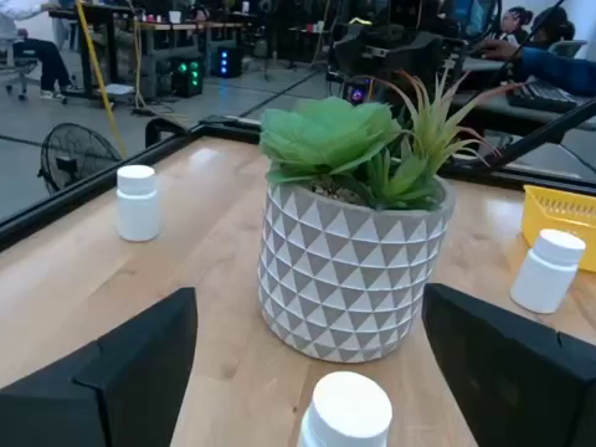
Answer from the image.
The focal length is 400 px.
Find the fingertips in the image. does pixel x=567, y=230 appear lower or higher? Higher.
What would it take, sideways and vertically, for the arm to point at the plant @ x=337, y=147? Right 3.0 centimeters; up 1.8 centimeters.
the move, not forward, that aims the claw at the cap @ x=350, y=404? Right 2.6 centimeters; down 8.1 centimeters.
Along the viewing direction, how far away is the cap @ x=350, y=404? Approximately 18.0 centimeters.
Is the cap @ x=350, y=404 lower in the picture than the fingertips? Yes.
